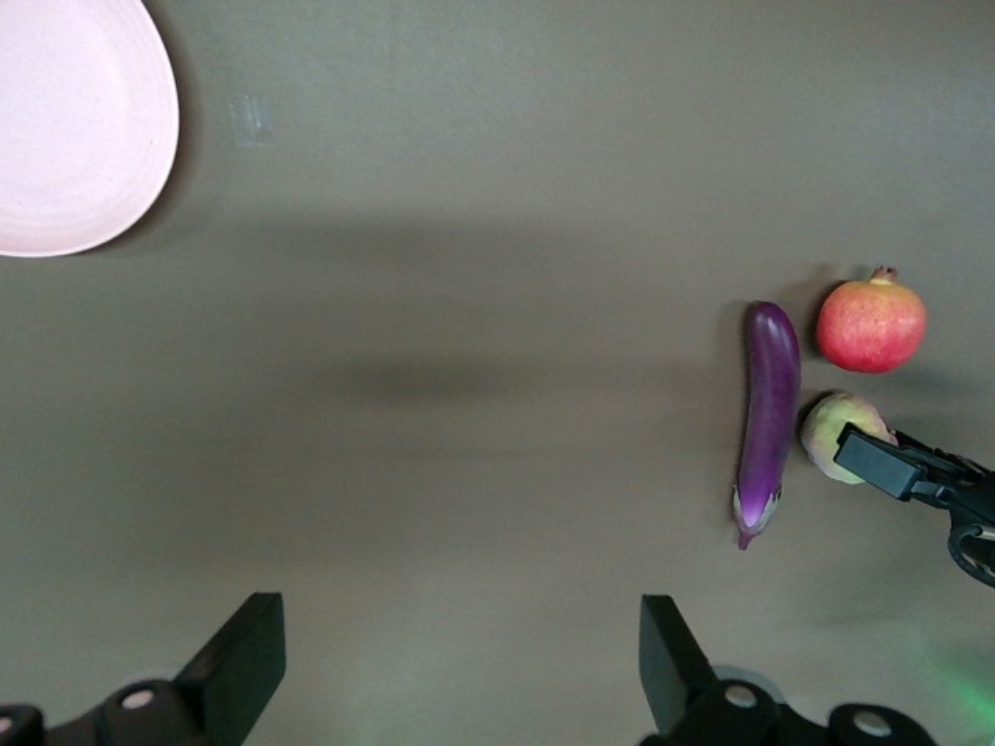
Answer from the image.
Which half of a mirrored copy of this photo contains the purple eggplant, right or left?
left
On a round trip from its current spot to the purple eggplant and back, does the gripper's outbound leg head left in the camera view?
no
